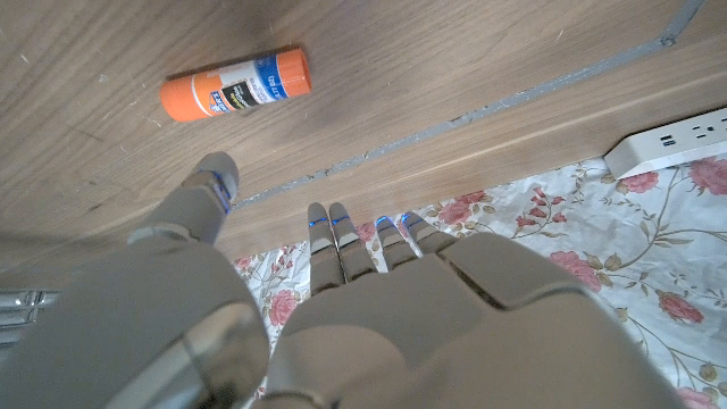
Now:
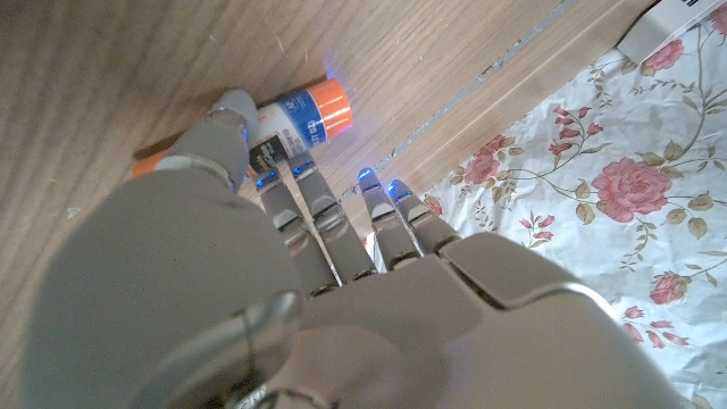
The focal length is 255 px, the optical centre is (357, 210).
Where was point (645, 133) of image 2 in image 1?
[598, 239]
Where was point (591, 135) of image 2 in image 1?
[554, 222]
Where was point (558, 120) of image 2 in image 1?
[534, 199]
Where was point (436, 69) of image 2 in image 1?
[404, 98]
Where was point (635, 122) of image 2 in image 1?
[594, 226]
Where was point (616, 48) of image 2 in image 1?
[603, 158]
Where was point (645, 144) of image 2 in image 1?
[594, 248]
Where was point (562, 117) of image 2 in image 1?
[538, 198]
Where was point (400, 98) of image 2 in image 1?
[371, 108]
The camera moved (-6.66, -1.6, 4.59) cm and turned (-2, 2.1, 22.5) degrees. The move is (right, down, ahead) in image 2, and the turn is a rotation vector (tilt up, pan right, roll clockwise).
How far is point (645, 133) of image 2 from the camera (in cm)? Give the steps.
In image 1: (598, 239)
Lens distortion: small
Without the rotation = (598, 239) rotated by (2, -2.1, -22.5) degrees = (573, 140)
Parallax in x = 573 - 645 = -72 px
Pixels from centre = 573 - 357 = 216 px
Depth = (focal length * move right - pixels from centre * move ahead) / parallax = (255 * (-6.66) - 216 * 4.59) / (-72) = (-1698.3 - 991.44) / (-72) = -2689.74 / (-72) = 37.4 cm
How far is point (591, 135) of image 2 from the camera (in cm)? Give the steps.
In image 1: (554, 222)
Lens distortion: small
Without the rotation = (554, 222) rotated by (2, -2.1, -22.5) degrees = (529, 140)
Parallax in x = 529 - 591 = -62 px
Pixels from centre = 529 - 357 = 172 px
Depth = (focal length * move right - pixels from centre * move ahead) / parallax = (255 * (-6.66) - 172 * 4.59) / (-62) = (-1698.3 - 789.48) / (-62) = -2487.78 / (-62) = 40.1 cm
